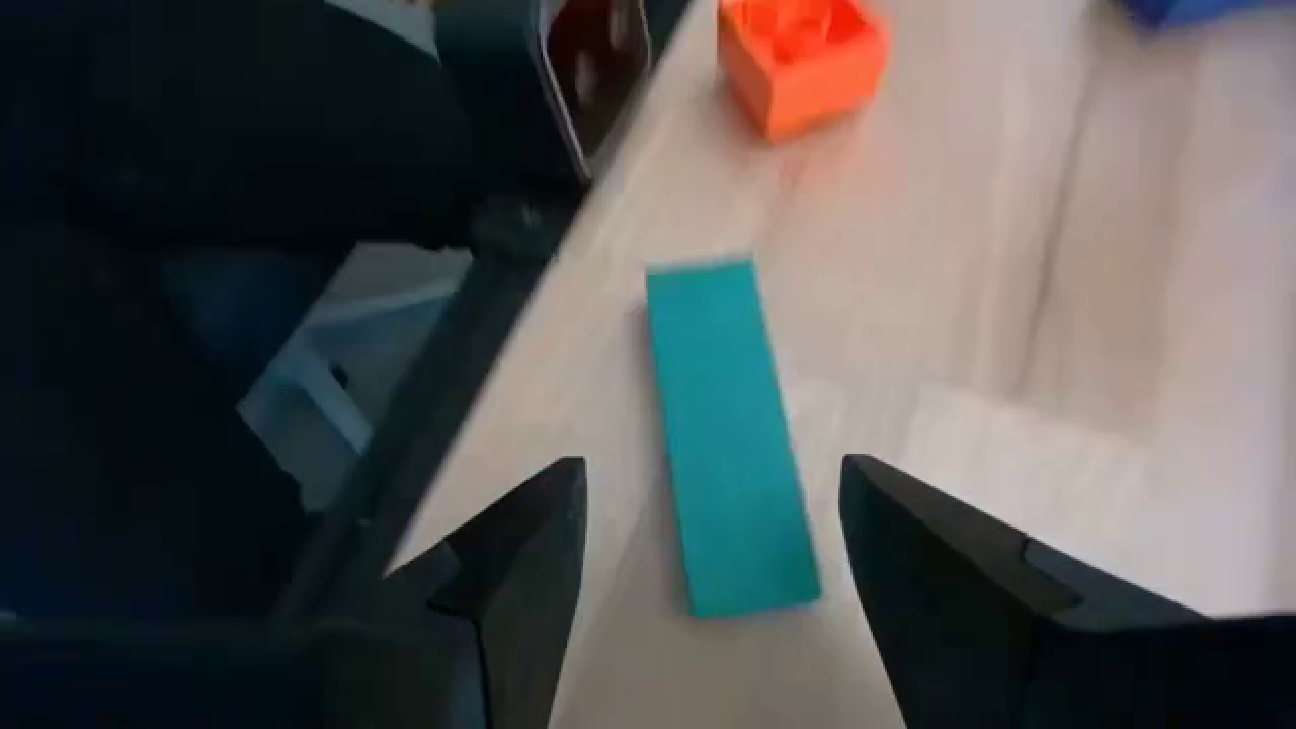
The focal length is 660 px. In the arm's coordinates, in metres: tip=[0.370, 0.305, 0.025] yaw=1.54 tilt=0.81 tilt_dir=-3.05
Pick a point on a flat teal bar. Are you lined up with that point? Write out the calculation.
Flat teal bar: at (732, 434)
Where the gripper would land if it went straight down: (721, 504)
Error right in the picture: about 0.003 m
Error up in the picture: about 0.014 m
Picture right, in the arm's axes = (cos(yaw), sin(yaw)) = (cos(1.54), sin(1.54)) = (0.031, 1.000)
Picture up, in the arm's axes = (-sin(yaw), cos(yaw)) = (-1.000, 0.031)
Move = error right * picture right + error up * picture up = 0.003 * (0.031, 1.000) + 0.014 * (-1.000, 0.031) = (-0.014, 0.003) m
Goal = tip + move = (0.370, 0.305) + (-0.014, 0.003) = (0.356, 0.308) m
Distance to move = sqrt((-0.014)^2 + 0.003^2) = 0.014 m
Lined up (within 0.02 m)? 0.014 < 0.02, so yes
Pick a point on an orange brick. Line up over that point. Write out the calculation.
Orange brick: at (804, 57)
Where the gripper would land if it went straight down: (721, 504)
Error right in the picture: about 0.025 m
Error up in the picture: about 0.106 m
Picture right, in the arm's axes = (cos(yaw), sin(yaw)) = (cos(1.54), sin(1.54)) = (0.031, 1.000)
Picture up, in the arm's axes = (-sin(yaw), cos(yaw)) = (-1.000, 0.031)
Move = error right * picture right + error up * picture up = 0.025 * (0.031, 1.000) + 0.106 * (-1.000, 0.031) = (-0.105, 0.028) m
Goal = tip + move = (0.370, 0.305) + (-0.105, 0.028) = (0.265, 0.333) m
Distance to move = sqrt((-0.105)^2 + 0.028^2) = 0.109 m
Lined up before the move (within 0.02 m)? 0.109 >= 0.02, so no
